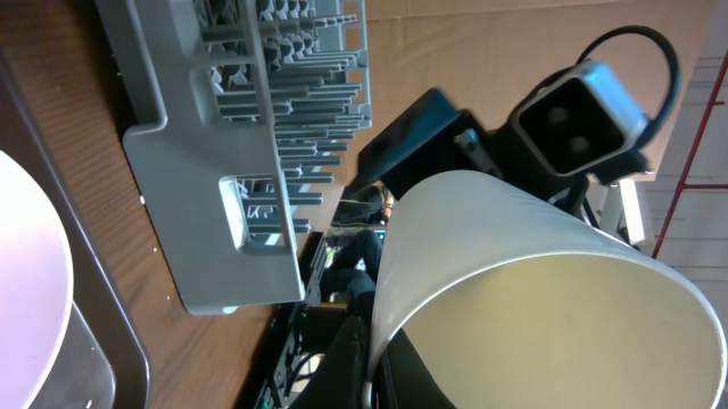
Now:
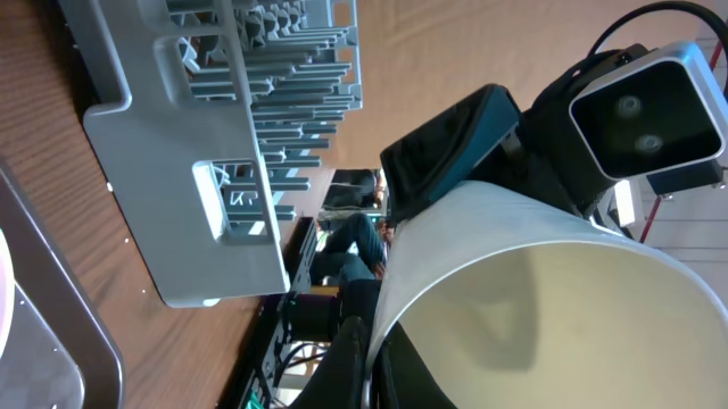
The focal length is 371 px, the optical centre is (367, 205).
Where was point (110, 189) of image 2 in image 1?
[143, 201]
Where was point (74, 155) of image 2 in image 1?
[114, 170]
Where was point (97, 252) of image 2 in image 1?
[129, 260]
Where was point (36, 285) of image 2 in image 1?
[80, 287]
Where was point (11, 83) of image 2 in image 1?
[67, 107]
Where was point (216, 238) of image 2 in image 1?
[237, 247]
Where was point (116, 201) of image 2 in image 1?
[147, 213]
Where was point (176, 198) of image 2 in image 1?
[202, 210]
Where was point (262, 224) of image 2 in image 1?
[278, 236]
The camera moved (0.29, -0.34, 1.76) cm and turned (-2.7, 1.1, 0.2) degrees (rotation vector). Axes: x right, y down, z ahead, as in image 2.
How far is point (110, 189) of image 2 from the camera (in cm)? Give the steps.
In image 1: (143, 201)
Lens distortion: small
With the camera's turn undone = (143, 201) rotated by (2.7, -1.1, -0.2) degrees = (133, 184)
Parallax in x = 133 − 110 = 23 px
Pixels from centre = 133 − 367 = -234 px
Depth = (focal length × move right − pixels from centre × move ahead) ÷ parallax = (371 × 0.29 − (-234) × 1.76) ÷ 23 = (107.59 − (-411.84)) ÷ 23 = 519.43 ÷ 23 = 22.6 cm
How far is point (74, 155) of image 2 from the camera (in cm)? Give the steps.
In image 1: (114, 170)
Lens distortion: small
With the camera's turn undone = (114, 170) rotated by (2.7, -1.1, -0.2) degrees = (102, 153)
Parallax in x = 102 − 74 = 28 px
Pixels from centre = 102 − 367 = -265 px
Depth = (focal length × move right − pixels from centre × move ahead) ÷ parallax = (371 × 0.29 − (-265) × 1.76) ÷ 28 = (107.59 − (-466.4)) ÷ 28 = 573.99 ÷ 28 = 20.5 cm
